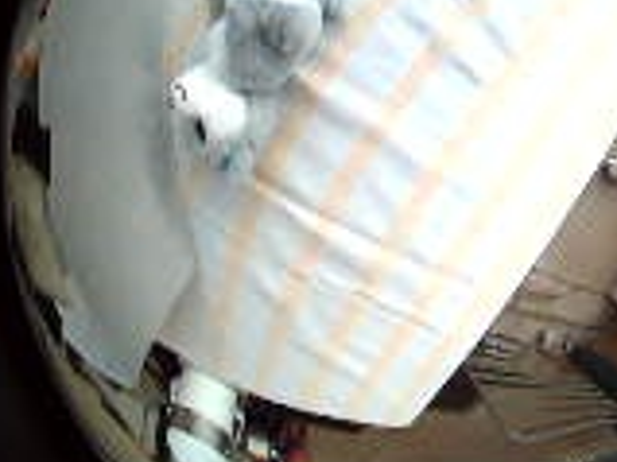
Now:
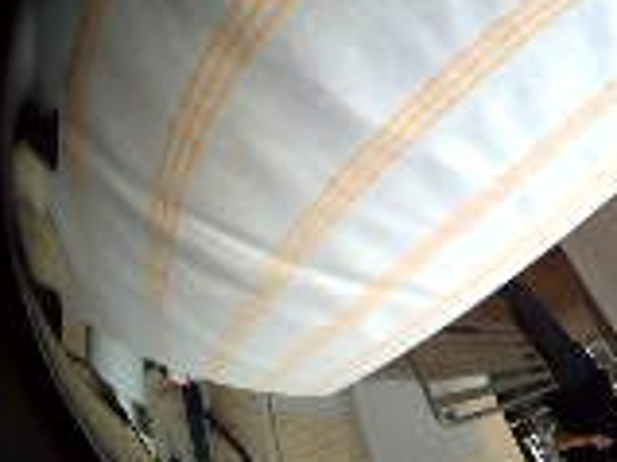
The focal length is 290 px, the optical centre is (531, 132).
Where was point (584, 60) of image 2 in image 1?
[513, 125]
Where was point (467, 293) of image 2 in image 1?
[499, 288]
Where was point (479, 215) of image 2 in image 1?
[487, 218]
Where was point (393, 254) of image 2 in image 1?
[445, 248]
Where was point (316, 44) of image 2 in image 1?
[402, 141]
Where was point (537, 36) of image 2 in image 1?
[486, 121]
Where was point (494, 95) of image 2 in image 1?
[475, 150]
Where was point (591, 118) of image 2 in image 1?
[532, 152]
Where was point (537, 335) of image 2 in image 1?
out of view
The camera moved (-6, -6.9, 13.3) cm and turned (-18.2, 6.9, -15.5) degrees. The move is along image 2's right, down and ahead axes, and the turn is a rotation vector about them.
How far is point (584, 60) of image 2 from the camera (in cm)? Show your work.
Match in image 1: (513, 125)
Lens distortion: small
Without the rotation = (513, 125) rotated by (18.2, -6.9, 15.5) degrees = (491, 19)
Parallax in x = 491 − 584 = -93 px
Pixels from centre = 491 − 531 = -40 px
Depth = (focal length × move right − pixels from centre × move ahead) / parallax = (290 × (-6) − (-40) × 13.3) / (-93) = (-1740 − (-532)) / (-93) = -1208 / (-93) = 13.0 cm
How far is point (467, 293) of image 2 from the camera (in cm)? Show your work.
Match in image 1: (499, 288)
Lens distortion: too large to triangulate
Depth by eye ≈ 20.4 cm
